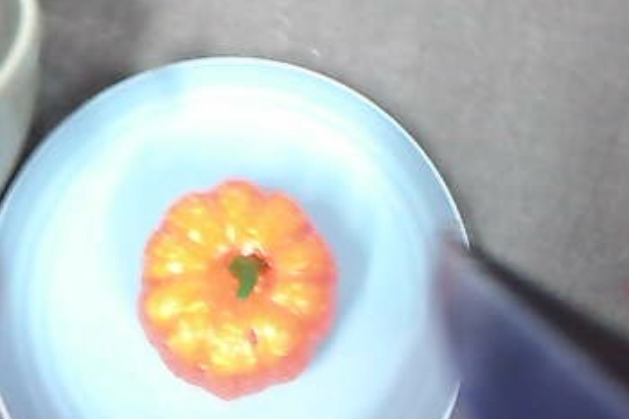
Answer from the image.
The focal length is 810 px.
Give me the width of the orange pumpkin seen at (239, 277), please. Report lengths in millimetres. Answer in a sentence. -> A grasp on the orange pumpkin seen at (239, 277) requires a jaw opening of about 73 mm.
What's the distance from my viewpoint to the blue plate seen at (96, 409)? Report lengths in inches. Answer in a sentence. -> The camera is separated from the blue plate seen at (96, 409) by 12.9 in.
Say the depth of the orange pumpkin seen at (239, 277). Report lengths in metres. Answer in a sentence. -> The orange pumpkin seen at (239, 277) appears at a camera distance of 0.290 m.
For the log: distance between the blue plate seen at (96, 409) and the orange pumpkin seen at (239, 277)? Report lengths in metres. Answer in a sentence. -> A string stretched from the blue plate seen at (96, 409) to the orange pumpkin seen at (239, 277) would measure 0.091 m.
